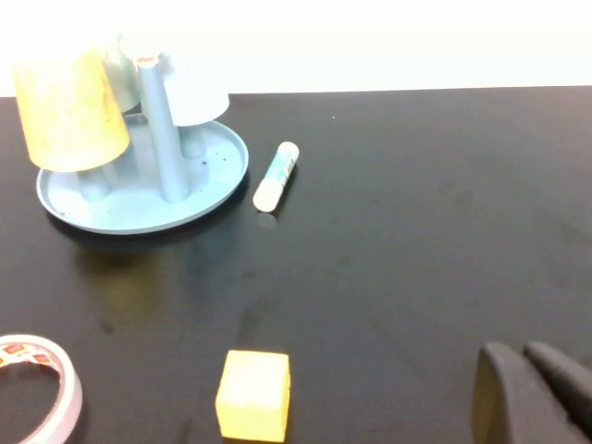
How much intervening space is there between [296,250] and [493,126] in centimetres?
26.1

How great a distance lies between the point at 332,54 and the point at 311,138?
0.132 m

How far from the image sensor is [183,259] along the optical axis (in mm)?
415

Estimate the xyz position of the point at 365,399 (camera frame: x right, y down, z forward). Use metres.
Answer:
(0.044, 0.098, 0.324)

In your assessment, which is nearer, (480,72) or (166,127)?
(166,127)

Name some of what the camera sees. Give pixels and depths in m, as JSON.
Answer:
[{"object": "blue cup", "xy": [195, 88], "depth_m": 0.452}, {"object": "stand", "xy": [140, 185], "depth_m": 0.478}]

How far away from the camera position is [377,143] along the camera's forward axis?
53.1 cm

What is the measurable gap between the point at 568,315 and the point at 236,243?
235 mm

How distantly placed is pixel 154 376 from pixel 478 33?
48.3 centimetres

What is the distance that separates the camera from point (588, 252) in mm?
413

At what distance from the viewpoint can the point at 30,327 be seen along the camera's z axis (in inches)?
14.51

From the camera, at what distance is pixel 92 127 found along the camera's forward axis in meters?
0.398

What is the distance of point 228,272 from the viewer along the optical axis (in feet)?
1.325

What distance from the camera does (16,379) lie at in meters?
0.338

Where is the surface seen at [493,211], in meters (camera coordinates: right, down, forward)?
(0.164, -0.014, 0.451)

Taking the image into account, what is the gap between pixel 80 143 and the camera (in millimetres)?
399

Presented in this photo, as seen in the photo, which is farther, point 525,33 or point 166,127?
point 525,33

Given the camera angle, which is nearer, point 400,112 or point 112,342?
point 112,342
